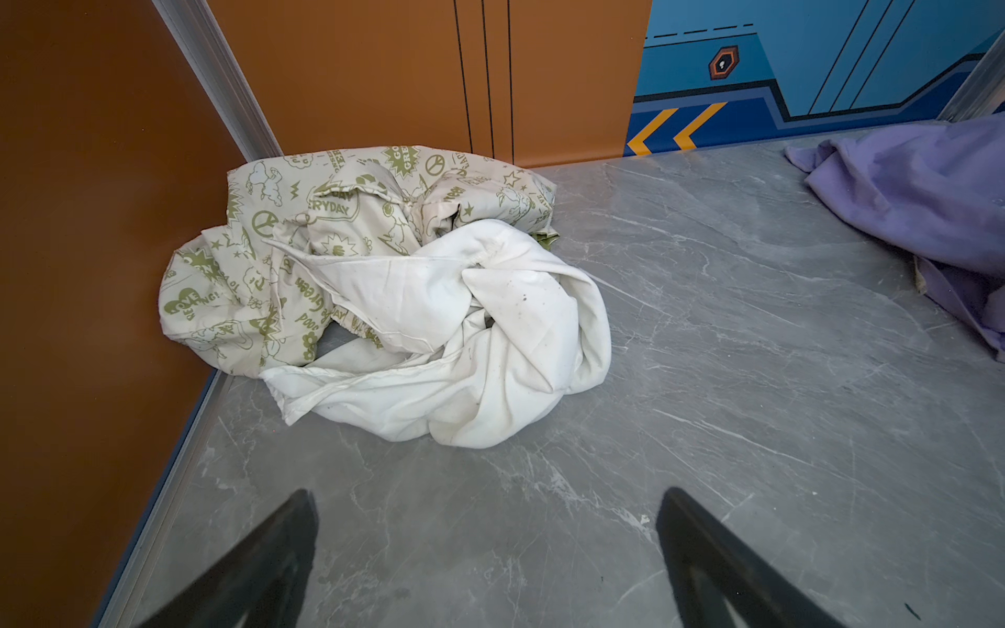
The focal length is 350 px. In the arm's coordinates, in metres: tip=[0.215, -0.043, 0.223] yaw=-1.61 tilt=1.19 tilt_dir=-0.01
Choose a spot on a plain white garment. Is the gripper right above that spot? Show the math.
Plain white garment: at (462, 380)
Where the gripper would land: (510, 594)
Error right in the picture ≈ -0.031 m
Error up in the picture ≈ 0.118 m
Picture right, in the arm's axes = (cos(yaw), sin(yaw)) = (cos(-1.61), sin(-1.61)) = (-0.039, -0.999)
Picture up, in the arm's axes = (-sin(yaw), cos(yaw)) = (0.999, -0.039)
Move = error right × picture right + error up × picture up = -0.031 × (-0.039, -0.999) + 0.118 × (0.999, -0.039) = (0.119, 0.026) m
New position = tip + move = (0.215, -0.043) + (0.119, 0.026) = (0.334, -0.017) m
Length of the move = √(0.119² + 0.026²) = 0.122 m
Lined up (within 0.02 m)? 0.122 ≥ 0.02, so no
